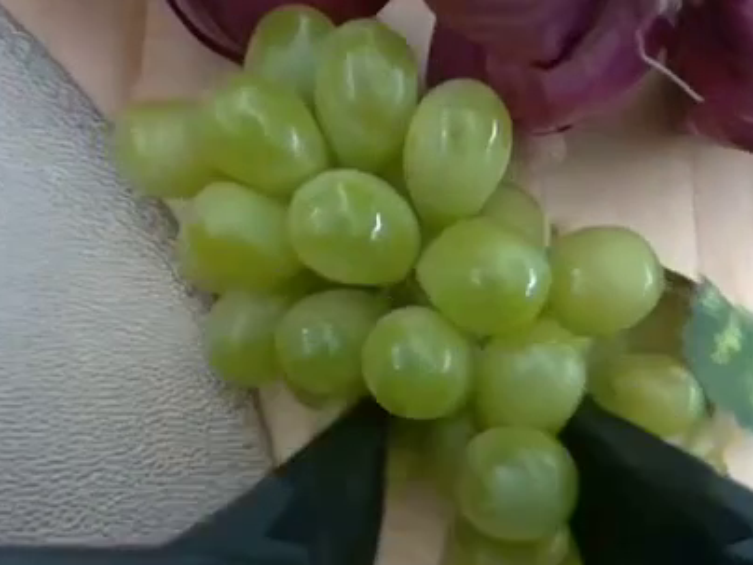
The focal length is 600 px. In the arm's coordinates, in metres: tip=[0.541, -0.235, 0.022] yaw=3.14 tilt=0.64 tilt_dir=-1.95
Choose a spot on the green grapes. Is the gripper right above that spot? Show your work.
Green grapes: pixel (427, 280)
Spot straight below the gripper: (462, 436)
Offset right in the image ≈ -0.012 m
Offset up in the image ≈ 0.022 m
Image right, in the arm's axes = (cos(yaw), sin(yaw)) = (cos(3.14), sin(3.14)) = (-1.000, 0.002)
Image up, in the arm's axes = (-sin(yaw), cos(yaw)) = (-0.002, -1.000)
Move = offset right × image right + offset up × image up = -0.012 × (-1.000, 0.002) + 0.022 × (-0.002, -1.000) = (0.012, -0.022) m
New position = tip + move = (0.541, -0.235) + (0.012, -0.022) = (0.553, -0.257) m
Length of the move = √(0.012² + (-0.022)²) = 0.025 m
Lined up (within 0.02 m)? 0.025 ≥ 0.02, so no
